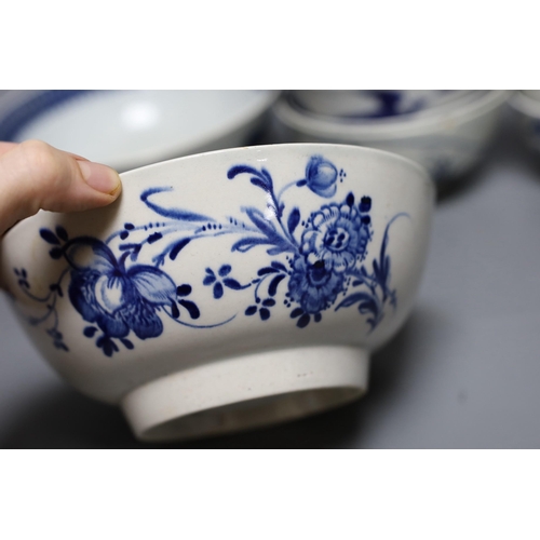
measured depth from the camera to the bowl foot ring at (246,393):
36 centimetres.
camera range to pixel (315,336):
36 centimetres.
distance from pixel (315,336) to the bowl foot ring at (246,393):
3 centimetres.
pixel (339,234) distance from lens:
35 centimetres.
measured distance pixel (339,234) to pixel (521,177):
21 centimetres.
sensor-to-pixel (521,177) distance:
52 centimetres.
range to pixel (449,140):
49 centimetres.
